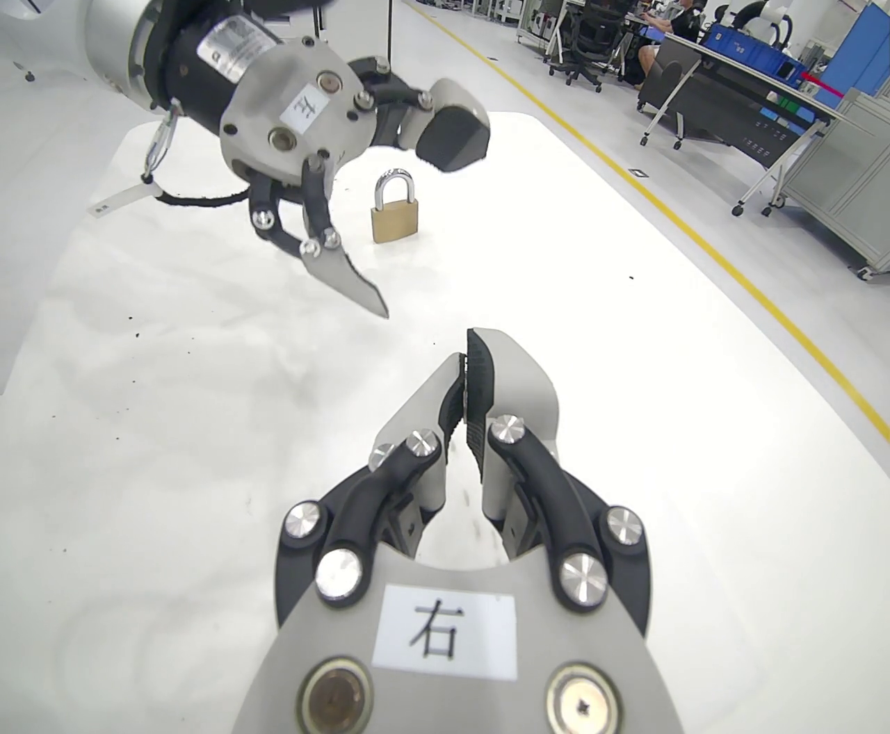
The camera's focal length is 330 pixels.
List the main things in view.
two robot grippers, padlock, white table, desks, office chair, blue bins, seated person
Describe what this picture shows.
Two robot grippers are over a white tabletop with a brass padlock standing on it, in a workspace with desks and a yellow floor line behind.
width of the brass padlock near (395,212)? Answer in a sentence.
It's about 3.9 cm across.
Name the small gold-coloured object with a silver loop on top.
a padlock
